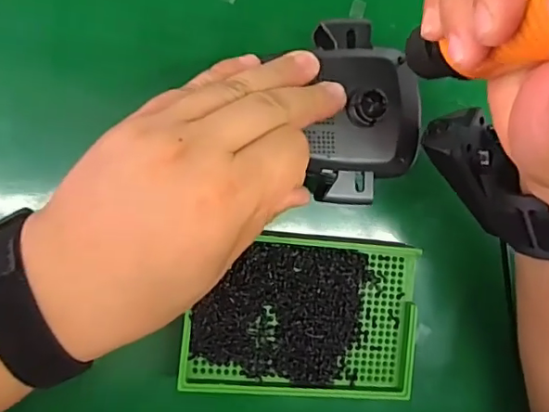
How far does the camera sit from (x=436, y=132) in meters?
0.28

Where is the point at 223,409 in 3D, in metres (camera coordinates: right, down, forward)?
(-0.030, 0.123, 0.338)

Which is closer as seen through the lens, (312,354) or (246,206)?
(246,206)

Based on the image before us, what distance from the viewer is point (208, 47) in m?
0.34

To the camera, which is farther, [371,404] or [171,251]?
[371,404]

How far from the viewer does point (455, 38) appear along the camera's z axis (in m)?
0.19

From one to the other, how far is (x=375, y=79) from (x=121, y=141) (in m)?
0.14

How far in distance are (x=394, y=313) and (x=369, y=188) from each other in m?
0.10

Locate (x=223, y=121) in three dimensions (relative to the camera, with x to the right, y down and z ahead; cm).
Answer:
(-2.0, -3.5, 22.3)

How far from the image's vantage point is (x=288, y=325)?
0.32m

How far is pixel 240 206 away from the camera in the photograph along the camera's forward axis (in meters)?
0.21

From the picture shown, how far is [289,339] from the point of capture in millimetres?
322

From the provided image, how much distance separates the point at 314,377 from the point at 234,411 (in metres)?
0.06

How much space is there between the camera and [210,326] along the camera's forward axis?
31.4 cm

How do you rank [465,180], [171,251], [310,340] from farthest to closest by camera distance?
[310,340], [465,180], [171,251]

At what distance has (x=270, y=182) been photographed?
0.725ft

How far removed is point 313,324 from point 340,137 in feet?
0.37

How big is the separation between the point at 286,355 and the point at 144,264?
14.4 cm

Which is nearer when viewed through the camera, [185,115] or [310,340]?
[185,115]

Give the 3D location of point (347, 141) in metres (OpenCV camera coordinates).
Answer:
(0.038, -0.034, 0.279)

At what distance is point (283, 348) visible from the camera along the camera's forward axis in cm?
32.4

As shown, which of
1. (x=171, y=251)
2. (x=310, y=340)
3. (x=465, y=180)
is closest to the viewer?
(x=171, y=251)
